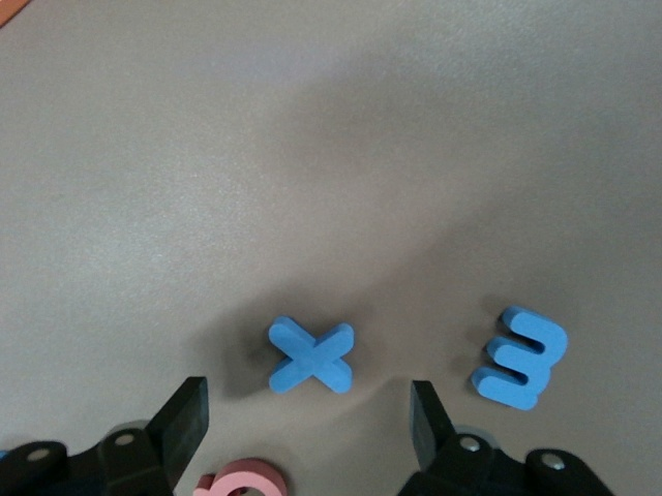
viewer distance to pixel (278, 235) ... 15 cm
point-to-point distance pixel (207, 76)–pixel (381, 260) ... 9 cm
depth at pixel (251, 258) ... 15 cm
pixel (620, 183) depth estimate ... 14 cm
